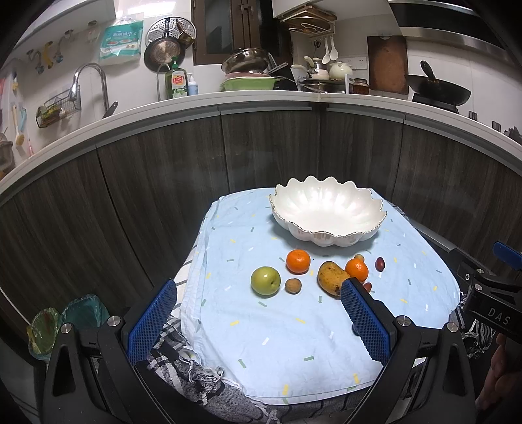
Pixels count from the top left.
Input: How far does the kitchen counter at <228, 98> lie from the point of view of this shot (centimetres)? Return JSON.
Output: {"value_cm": 52.8}
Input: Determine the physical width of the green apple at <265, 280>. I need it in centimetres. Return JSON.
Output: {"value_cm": 4.9}
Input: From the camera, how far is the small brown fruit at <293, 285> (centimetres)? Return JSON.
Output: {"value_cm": 31.2}
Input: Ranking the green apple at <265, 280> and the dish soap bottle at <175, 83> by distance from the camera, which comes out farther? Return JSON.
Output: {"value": "dish soap bottle"}
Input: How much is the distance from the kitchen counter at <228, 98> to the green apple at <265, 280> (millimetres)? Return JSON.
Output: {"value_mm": 532}
